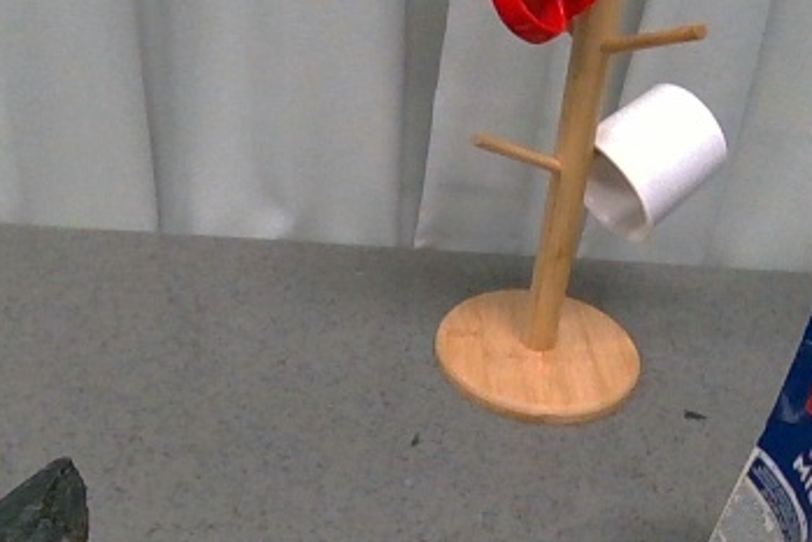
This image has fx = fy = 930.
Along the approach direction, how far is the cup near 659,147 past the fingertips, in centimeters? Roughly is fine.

The cup near 659,147: 41 centimeters.

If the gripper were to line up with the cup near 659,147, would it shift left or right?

Right.

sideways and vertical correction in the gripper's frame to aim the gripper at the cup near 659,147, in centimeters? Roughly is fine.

It's 15 centimeters to the right and 10 centimeters down.

